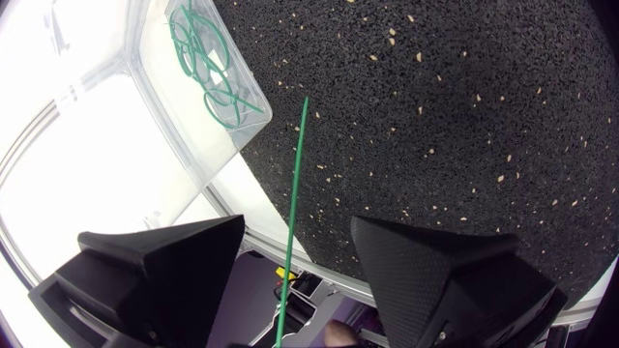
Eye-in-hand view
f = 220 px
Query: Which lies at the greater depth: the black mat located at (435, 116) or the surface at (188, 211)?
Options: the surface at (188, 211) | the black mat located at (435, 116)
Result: the surface at (188, 211)
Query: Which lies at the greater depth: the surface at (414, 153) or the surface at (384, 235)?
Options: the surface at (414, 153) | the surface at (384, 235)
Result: the surface at (414, 153)
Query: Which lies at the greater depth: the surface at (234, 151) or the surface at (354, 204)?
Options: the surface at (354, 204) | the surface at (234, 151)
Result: the surface at (354, 204)
